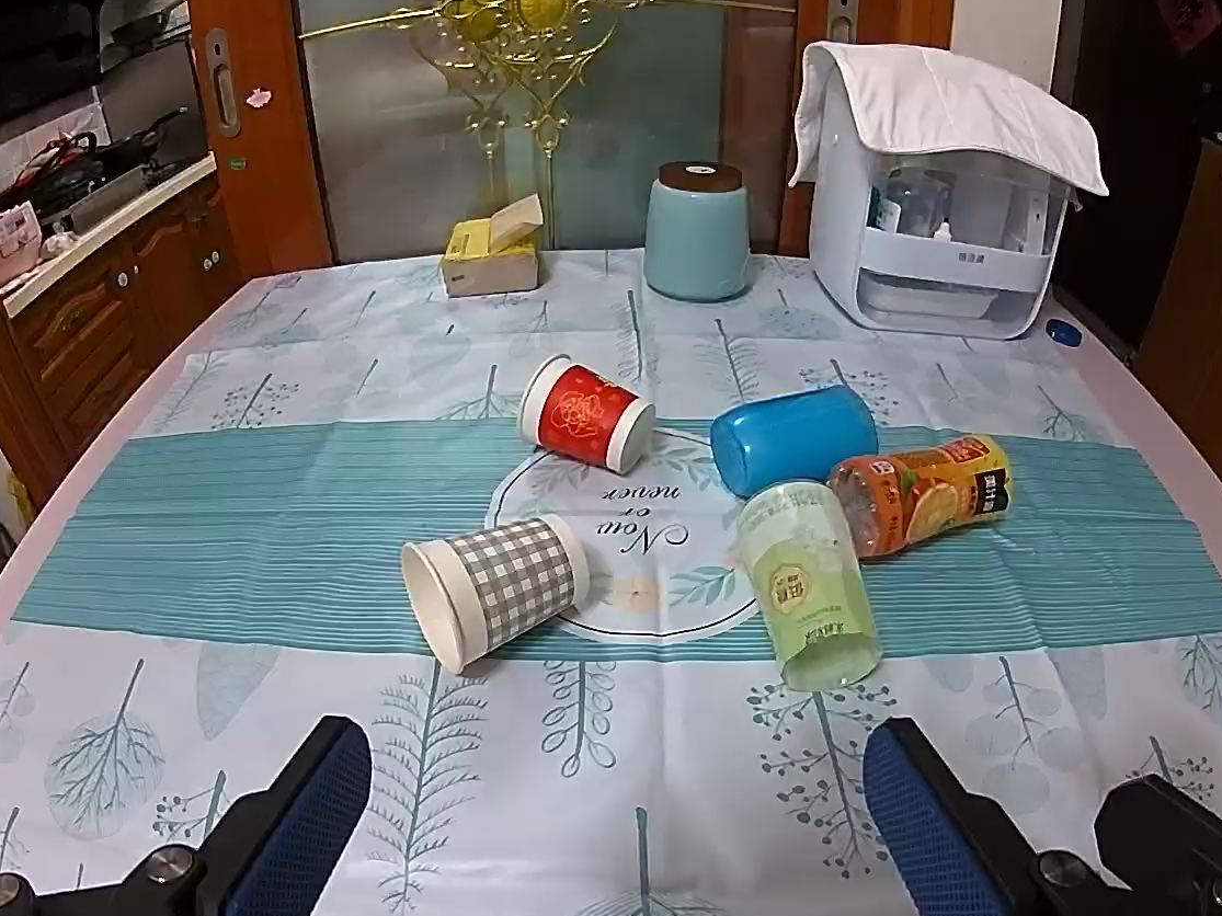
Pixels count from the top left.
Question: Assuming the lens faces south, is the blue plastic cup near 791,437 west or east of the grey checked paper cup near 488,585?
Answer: west

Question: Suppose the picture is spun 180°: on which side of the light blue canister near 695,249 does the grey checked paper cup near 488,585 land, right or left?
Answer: right

